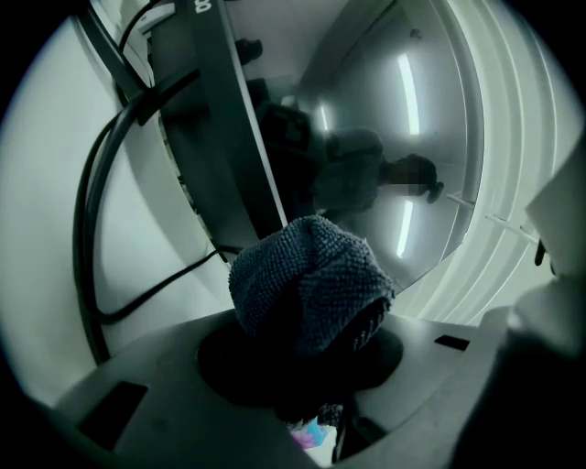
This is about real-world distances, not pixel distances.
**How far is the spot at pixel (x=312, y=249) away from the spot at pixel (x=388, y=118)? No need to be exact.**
772 mm

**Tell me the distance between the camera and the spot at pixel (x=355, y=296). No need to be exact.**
62 mm

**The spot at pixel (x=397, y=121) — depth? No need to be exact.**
454 mm

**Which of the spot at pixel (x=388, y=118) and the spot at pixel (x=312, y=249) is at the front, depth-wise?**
The spot at pixel (x=312, y=249)

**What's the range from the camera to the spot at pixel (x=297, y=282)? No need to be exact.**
82 mm

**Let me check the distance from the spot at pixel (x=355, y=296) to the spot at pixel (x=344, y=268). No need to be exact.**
15 mm

